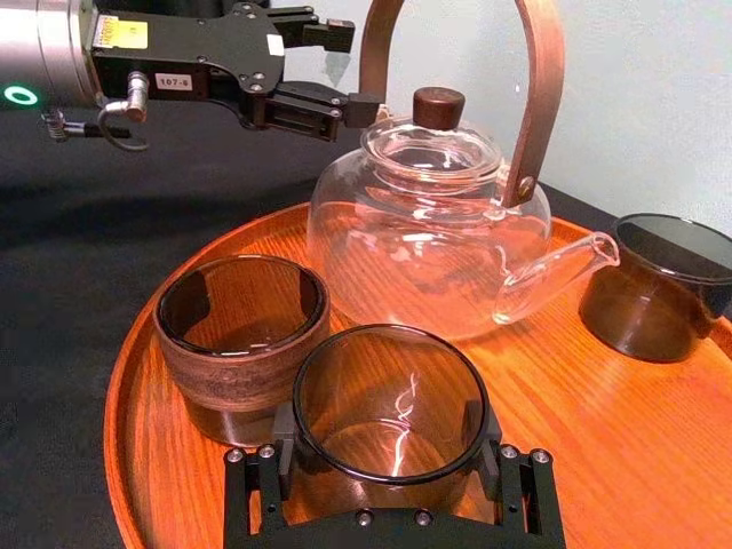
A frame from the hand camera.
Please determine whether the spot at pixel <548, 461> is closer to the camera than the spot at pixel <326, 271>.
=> yes
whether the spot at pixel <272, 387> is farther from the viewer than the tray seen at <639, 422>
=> no
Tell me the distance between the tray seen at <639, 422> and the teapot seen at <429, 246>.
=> 134mm
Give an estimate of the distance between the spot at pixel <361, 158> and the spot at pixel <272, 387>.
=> 136mm
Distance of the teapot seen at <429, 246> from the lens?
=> 223mm
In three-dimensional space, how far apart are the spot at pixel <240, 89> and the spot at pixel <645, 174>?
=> 349mm
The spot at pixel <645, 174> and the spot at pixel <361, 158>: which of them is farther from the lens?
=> the spot at pixel <645, 174>
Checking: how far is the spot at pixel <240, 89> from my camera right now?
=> 249mm
